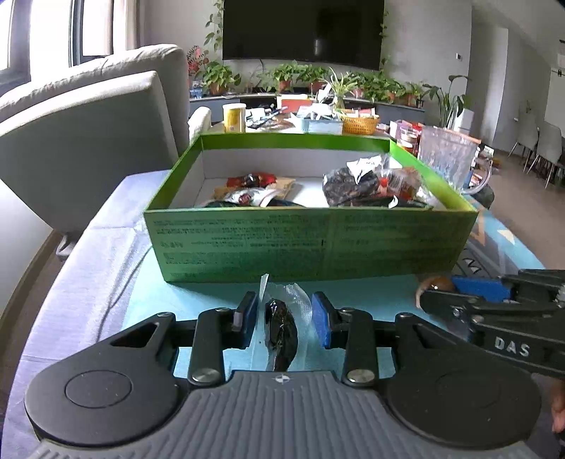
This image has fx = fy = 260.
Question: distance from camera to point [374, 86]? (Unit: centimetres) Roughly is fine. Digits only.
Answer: 224

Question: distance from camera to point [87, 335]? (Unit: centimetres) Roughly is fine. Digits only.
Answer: 15

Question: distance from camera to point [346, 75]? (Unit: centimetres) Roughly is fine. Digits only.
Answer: 222

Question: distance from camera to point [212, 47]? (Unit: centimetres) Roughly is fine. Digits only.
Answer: 191

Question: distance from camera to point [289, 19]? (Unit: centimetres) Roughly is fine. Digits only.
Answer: 184

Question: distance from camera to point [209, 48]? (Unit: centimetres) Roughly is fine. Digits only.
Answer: 191

